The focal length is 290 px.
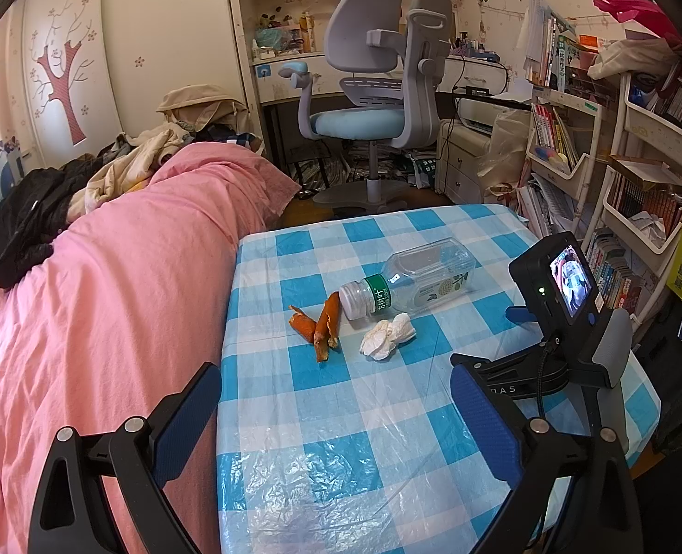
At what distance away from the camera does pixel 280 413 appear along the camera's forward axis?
0.761 ft

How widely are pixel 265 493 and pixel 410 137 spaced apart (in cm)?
71.9

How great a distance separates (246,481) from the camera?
18.0 centimetres

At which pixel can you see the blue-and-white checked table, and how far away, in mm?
[337, 447], 206 mm

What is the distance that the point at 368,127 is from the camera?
2.161ft

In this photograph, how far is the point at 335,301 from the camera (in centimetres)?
30.8

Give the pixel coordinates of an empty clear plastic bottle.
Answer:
[422, 278]

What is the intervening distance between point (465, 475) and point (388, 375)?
0.122 meters

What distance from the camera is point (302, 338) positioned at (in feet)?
0.976

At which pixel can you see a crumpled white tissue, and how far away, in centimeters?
(388, 337), 27.3 centimeters

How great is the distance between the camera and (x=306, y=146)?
155.1 cm

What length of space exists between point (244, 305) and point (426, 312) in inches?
8.53

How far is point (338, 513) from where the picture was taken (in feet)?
0.527

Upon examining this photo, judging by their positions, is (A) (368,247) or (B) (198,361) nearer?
(B) (198,361)

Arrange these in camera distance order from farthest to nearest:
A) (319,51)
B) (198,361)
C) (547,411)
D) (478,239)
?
(319,51)
(478,239)
(198,361)
(547,411)

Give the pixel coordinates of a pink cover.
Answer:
(82, 308)

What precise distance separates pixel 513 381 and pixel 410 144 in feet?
2.087

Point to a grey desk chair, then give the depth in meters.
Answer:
(421, 88), 0.566 meters

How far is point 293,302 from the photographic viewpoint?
0.338 meters

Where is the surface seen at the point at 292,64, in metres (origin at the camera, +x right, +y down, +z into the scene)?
(-0.125, -0.572, 0.603)

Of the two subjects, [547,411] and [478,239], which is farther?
[478,239]

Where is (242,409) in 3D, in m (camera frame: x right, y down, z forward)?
(-0.091, 0.123, 0.233)
